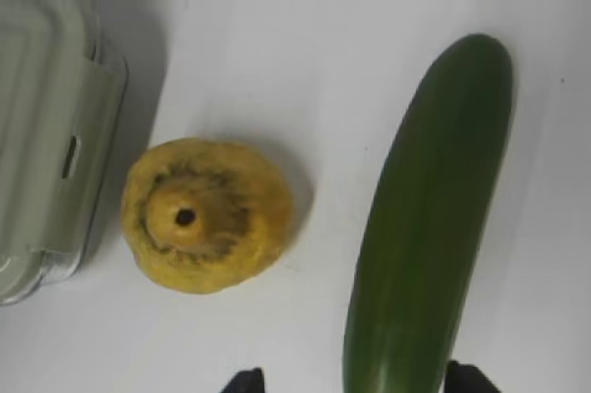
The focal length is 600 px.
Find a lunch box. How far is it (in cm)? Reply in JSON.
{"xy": [22, 148], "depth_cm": 26.2}
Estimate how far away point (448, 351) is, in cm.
26.4
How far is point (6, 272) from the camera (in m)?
0.265
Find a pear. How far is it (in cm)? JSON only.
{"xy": [205, 214], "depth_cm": 22.0}
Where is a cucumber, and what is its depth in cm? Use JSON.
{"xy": [420, 234], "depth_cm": 24.7}
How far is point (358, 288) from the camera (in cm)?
25.7
